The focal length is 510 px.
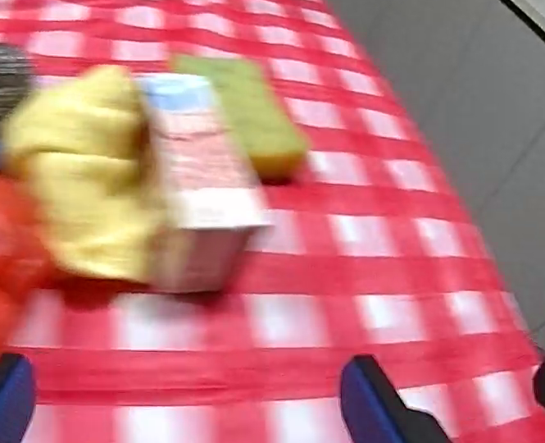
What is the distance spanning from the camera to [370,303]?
271 mm

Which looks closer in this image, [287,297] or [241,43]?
[287,297]

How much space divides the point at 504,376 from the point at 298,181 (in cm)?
17.7

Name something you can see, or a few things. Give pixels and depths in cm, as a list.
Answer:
- pink milk carton (199,180): 21.9 cm
- green-yellow sponge (245,114): 30.7 cm
- yellow cloth (91,171): 21.9 cm

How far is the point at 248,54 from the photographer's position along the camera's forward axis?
40.0 cm

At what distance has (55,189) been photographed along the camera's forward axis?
20.8 centimetres

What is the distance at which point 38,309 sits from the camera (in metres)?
0.204

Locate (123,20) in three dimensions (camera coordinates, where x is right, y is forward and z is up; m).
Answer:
(-0.119, 0.381, 0.169)

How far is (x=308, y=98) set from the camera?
0.383 m

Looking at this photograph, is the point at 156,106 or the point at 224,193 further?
the point at 156,106

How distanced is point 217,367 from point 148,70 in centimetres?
22.5

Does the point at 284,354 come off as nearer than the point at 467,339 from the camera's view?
Yes

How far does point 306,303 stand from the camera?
25.8 cm

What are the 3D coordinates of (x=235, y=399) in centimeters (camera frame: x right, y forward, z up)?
(-1.4, 21.1, -7.8)

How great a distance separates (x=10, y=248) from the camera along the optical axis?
0.578 ft

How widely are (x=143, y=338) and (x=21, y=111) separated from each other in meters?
0.131

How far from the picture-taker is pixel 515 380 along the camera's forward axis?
27.2cm

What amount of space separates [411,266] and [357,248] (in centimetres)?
3.7
